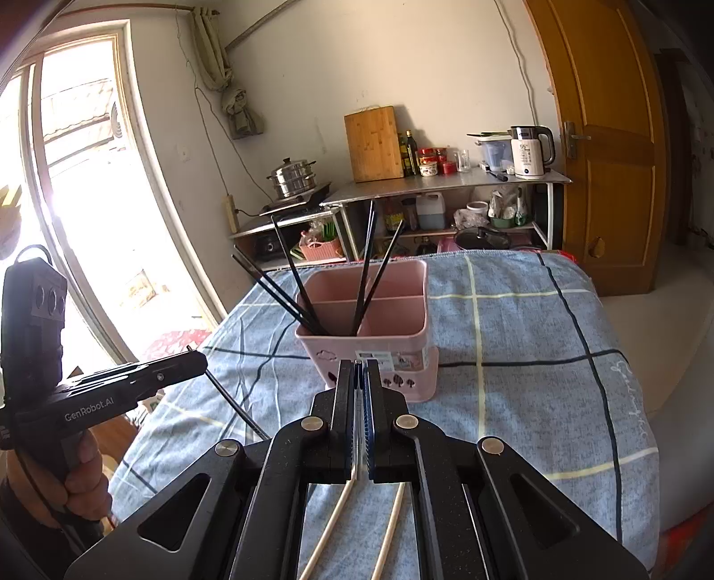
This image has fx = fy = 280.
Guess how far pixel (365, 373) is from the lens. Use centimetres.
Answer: Around 11.1 centimetres
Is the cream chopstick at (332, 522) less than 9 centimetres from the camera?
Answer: No
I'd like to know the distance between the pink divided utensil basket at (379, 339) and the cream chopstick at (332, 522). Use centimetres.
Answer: Around 19.8 centimetres
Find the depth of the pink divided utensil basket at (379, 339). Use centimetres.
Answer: Around 26.7 centimetres
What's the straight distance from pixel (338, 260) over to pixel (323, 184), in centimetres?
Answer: Around 51.4 centimetres
